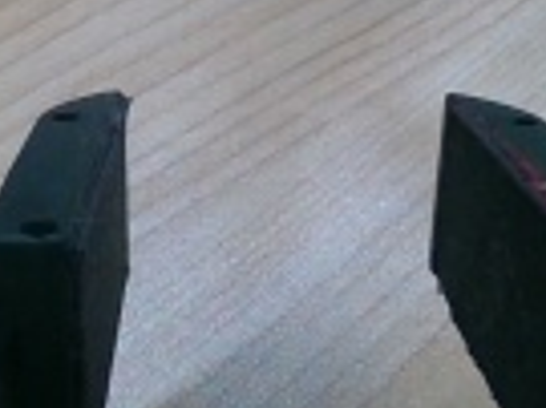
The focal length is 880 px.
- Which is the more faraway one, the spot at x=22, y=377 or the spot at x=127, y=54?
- the spot at x=127, y=54
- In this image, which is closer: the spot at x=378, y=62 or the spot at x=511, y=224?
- the spot at x=511, y=224
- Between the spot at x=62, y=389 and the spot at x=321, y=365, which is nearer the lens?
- the spot at x=62, y=389
